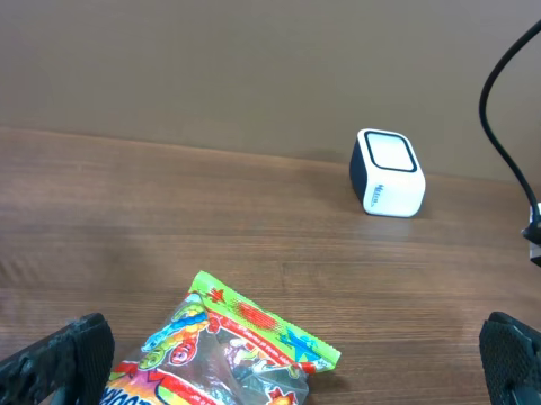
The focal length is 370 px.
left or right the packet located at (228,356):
Left.
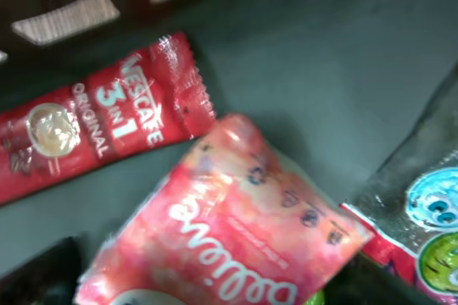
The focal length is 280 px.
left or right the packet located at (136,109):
Left.
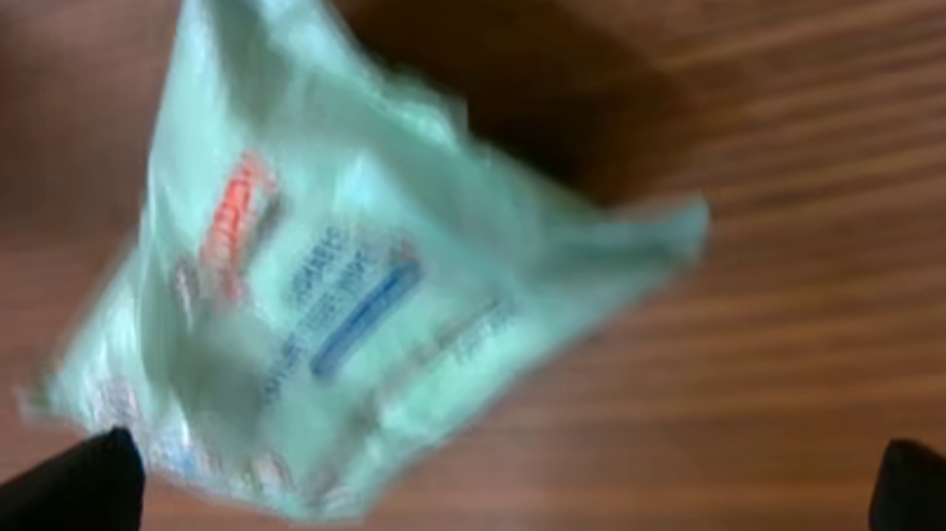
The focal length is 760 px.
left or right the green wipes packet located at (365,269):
Left.
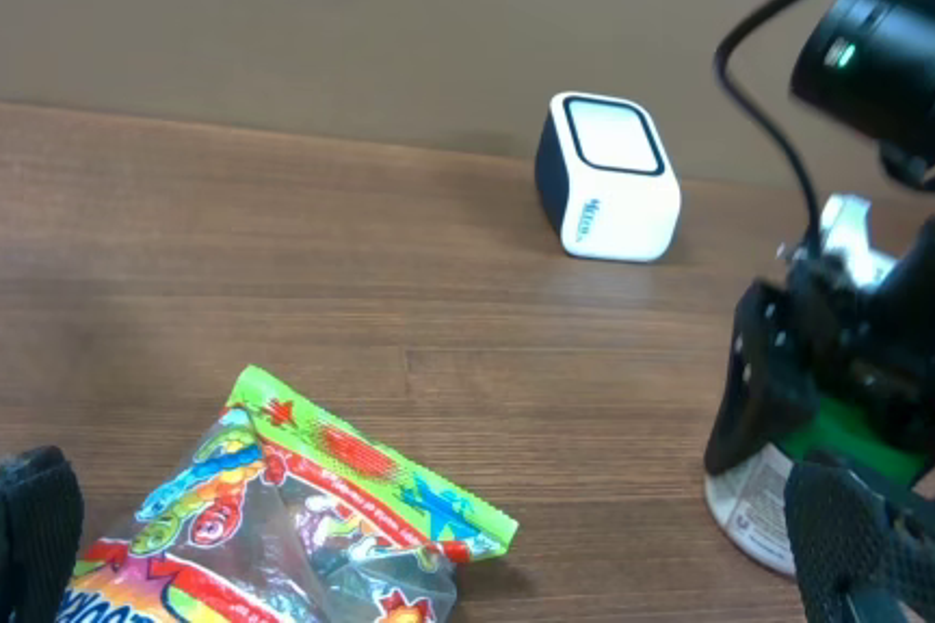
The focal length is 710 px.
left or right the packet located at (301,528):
Left.
